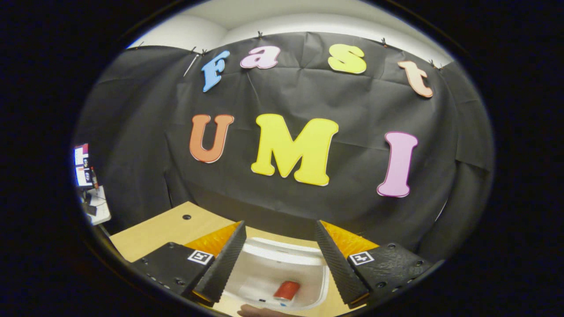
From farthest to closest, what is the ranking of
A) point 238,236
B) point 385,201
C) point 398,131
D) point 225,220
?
point 225,220 > point 385,201 > point 398,131 > point 238,236

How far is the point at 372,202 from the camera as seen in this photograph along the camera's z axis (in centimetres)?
48.3

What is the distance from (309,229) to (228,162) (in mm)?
549

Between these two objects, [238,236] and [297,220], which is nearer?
[238,236]

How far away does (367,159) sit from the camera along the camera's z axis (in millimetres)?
482

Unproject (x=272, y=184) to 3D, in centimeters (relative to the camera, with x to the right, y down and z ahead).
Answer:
(-5.4, 10.8, 62.1)

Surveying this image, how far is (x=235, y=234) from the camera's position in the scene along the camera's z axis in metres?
0.109

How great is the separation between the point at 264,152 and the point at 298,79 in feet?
1.374

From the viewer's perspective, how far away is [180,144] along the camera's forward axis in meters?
0.740

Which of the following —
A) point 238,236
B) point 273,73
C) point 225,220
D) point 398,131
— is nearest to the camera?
point 238,236

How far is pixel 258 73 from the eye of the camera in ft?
1.901

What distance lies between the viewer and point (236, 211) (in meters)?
0.695

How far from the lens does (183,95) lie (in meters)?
0.683

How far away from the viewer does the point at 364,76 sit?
0.441 m

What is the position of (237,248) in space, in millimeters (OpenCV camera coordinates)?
(-44, 93, 106)

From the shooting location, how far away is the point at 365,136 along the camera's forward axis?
47.9cm

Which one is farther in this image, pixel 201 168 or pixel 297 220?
pixel 201 168

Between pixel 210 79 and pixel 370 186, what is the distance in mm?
1095

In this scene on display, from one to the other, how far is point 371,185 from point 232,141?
0.672 meters

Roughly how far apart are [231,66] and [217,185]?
2.665 ft

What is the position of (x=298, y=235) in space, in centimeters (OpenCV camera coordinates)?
(7.5, 41.3, 61.8)

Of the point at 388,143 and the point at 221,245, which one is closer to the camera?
the point at 221,245

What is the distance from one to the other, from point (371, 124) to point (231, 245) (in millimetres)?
602
